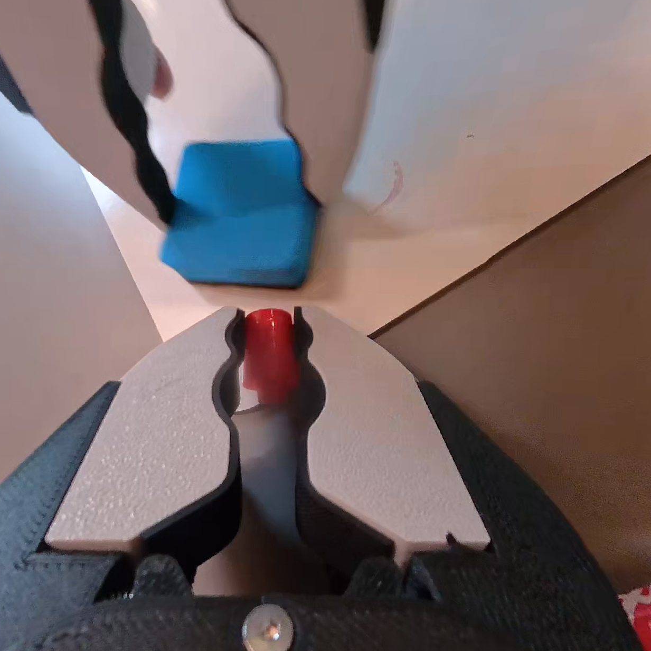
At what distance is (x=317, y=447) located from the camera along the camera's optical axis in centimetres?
7.9

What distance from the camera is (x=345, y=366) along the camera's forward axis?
10.1cm

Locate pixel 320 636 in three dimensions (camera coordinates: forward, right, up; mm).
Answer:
(48, -1, -36)

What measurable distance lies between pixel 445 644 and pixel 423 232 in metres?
0.125

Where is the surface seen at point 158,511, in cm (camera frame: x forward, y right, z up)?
(6.3, -2.7, -3.0)

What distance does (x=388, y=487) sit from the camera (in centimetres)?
7.3

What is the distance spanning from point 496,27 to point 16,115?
9.02 inches

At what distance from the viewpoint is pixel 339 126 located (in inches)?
4.67

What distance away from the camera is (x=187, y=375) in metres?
0.093

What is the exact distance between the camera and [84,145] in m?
0.115

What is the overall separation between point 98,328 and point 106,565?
0.128 m

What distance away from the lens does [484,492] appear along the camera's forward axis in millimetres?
74

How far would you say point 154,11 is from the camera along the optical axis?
0.695 feet

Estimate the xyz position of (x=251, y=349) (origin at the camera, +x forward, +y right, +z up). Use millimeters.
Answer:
(129, -24, -8)

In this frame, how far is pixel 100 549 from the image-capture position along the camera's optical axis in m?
0.057
